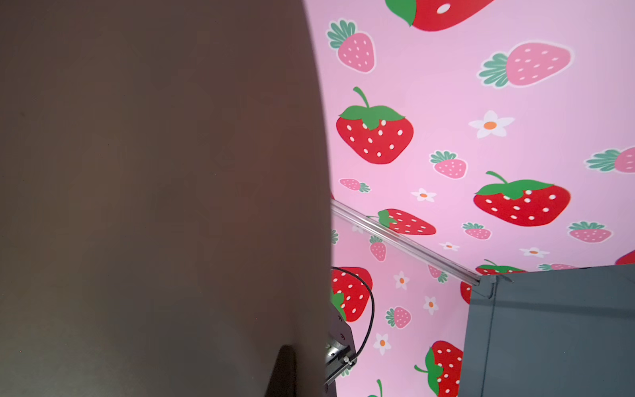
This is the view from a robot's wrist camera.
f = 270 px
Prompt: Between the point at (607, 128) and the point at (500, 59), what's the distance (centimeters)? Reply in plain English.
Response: Measured in 3D, the distance from the point at (607, 128) to the point at (500, 59) is 18.4 centimeters.

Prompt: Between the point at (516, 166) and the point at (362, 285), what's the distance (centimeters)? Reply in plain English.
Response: Measured in 3D, the distance from the point at (516, 166) to the point at (362, 285) is 55.6 centimeters.

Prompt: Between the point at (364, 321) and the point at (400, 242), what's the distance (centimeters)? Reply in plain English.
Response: Measured in 3D, the distance from the point at (364, 321) to the point at (400, 242) is 28.5 centimeters.

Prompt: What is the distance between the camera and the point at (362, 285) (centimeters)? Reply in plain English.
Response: The depth of the point at (362, 285) is 90.9 centimeters.

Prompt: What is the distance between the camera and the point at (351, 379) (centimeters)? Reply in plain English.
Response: From the viewpoint of this photo, the point at (351, 379) is 84.7 centimeters away.

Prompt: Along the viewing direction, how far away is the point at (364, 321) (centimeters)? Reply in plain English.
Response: The camera sees the point at (364, 321) at a depth of 88.2 centimeters.

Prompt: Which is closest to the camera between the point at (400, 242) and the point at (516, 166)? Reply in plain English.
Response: Comparing how far the point at (400, 242) and the point at (516, 166) are from the camera, the nearer is the point at (516, 166).

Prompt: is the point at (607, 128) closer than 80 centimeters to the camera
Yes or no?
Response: Yes.

